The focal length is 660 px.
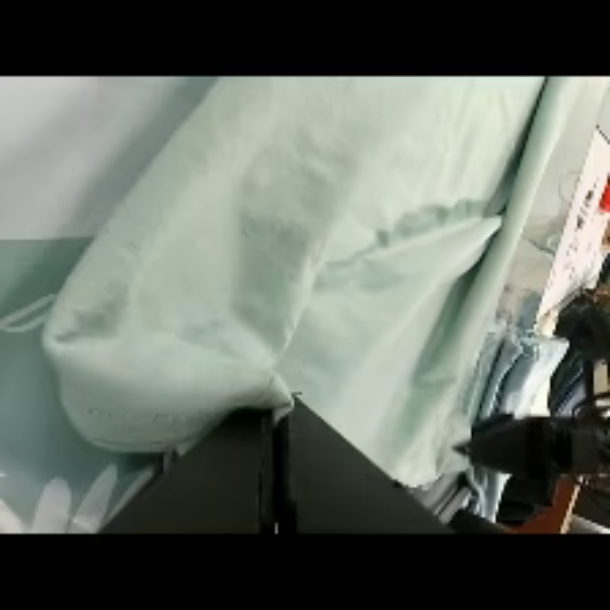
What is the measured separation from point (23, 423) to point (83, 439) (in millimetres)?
25

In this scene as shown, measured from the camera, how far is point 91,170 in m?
0.169

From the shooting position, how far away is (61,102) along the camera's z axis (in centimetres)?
15.5

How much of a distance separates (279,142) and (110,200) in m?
0.080

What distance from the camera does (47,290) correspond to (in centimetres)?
16.9

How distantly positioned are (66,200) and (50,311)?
0.029 m

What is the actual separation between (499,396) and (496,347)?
58mm

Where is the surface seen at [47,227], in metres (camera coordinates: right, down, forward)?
(-0.059, -0.022, 0.163)

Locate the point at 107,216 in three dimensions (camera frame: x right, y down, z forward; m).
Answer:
(-0.049, -0.027, 0.180)

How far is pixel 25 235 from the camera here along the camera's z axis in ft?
0.520

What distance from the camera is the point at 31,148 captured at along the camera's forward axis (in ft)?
0.500

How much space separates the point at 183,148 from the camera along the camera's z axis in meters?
0.191

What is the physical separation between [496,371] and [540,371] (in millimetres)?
87

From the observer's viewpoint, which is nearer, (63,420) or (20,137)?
(20,137)

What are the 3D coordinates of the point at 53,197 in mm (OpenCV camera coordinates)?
(-57, -29, 162)

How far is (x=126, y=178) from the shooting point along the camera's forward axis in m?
0.181

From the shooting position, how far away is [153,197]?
18.7 centimetres

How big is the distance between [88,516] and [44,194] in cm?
10.6

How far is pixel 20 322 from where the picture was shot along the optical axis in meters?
0.165
